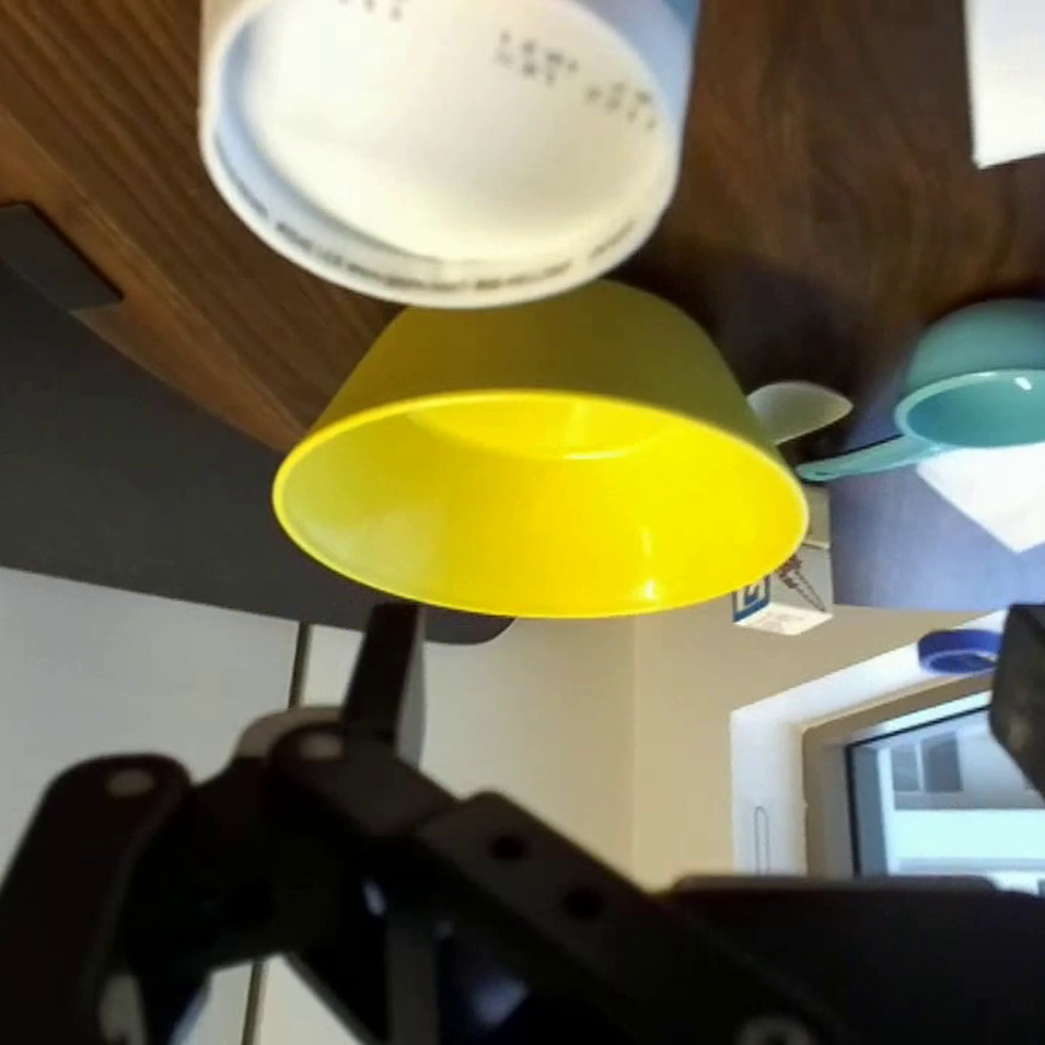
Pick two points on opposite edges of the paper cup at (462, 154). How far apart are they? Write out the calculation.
Physical size ≈ 6.3 cm
Opposite edges: (201, 154), (679, 154)
Size in the image = 679 − 201 = 478 px
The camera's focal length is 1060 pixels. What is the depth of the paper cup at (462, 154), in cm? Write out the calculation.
Distance from the camera = focal length × physical size / size in the image = 1060 × 6.3 / 478 = 14.0 cm
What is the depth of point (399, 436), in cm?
40.9
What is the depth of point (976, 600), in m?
0.581
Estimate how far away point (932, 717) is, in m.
1.460
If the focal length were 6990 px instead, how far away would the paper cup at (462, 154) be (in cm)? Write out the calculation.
Distance from the camera = focal length × physical size / size in the image = 6990 × 6.3 / 478 = 92.1 cm
